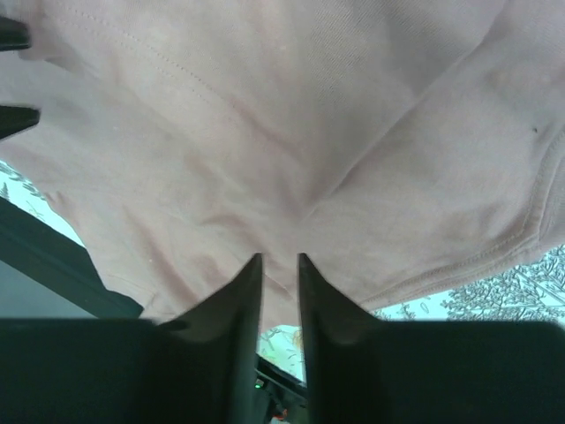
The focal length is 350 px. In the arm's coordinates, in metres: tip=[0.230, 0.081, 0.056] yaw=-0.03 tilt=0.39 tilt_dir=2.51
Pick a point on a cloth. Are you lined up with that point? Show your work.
Cloth: at (213, 132)
Going straight down, the gripper lands at: (308, 201)
Gap right in the image ≈ -0.052 m
Gap up in the image ≈ 0.031 m
Image right, in the arm's axes = (cos(yaw), sin(yaw)) = (cos(-0.03), sin(-0.03)) = (1.000, -0.030)
Image up, in the arm's axes = (-sin(yaw), cos(yaw)) = (0.030, 1.000)
Move = gap right · image right + gap up · image up = -0.052 · (1.000, -0.030) + 0.031 · (0.030, 1.000) = (-0.051, 0.033) m
Target = tip + move = (0.230, 0.081) + (-0.051, 0.033) = (0.179, 0.114) m
Distance to move = √((-0.051)² + 0.033²) = 0.061 m
Lined up (within 0.02 m)? 0.061 ≥ 0.02, so no
